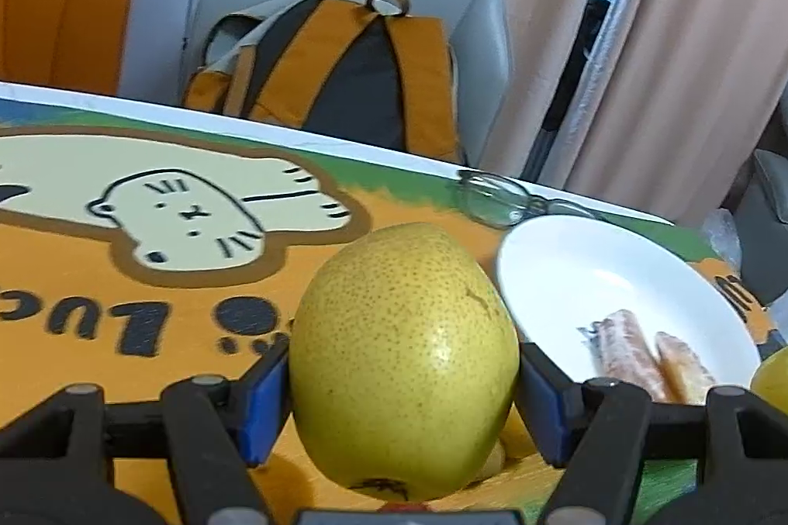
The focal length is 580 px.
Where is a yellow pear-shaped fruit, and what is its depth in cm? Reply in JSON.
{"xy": [406, 349], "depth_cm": 11.6}
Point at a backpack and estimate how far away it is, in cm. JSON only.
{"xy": [345, 69], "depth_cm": 72.3}
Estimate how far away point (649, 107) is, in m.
1.689
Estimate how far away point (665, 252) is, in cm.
43.0
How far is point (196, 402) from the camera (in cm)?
9.0
